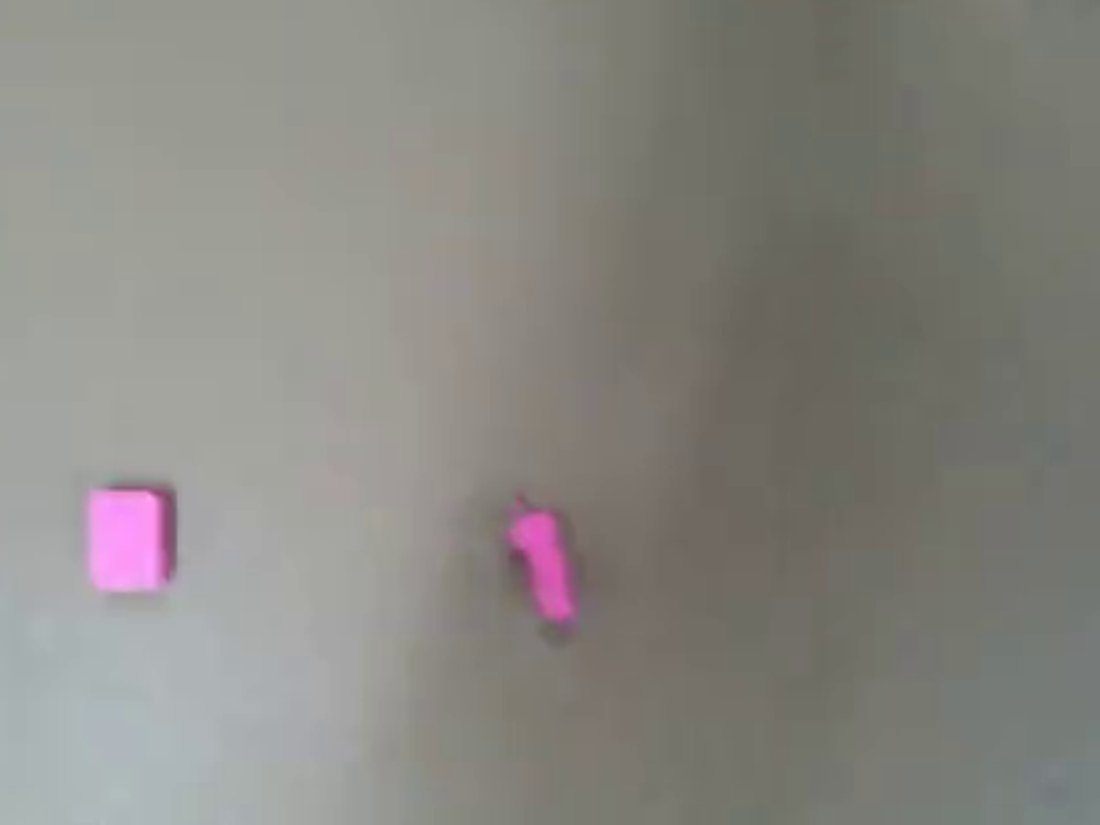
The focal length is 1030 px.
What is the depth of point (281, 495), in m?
0.360
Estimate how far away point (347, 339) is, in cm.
35.9
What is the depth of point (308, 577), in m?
0.362
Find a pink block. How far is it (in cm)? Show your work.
Pixel: (130, 522)
Endpoints: (129, 490), (129, 590)
Size in pixels = 590 - 490 = 100 px
Real size ~ 3.4 cm
Depth = focal length * real size / size in pixels = 1030 * 3.4 / 100 = 35.0 cm
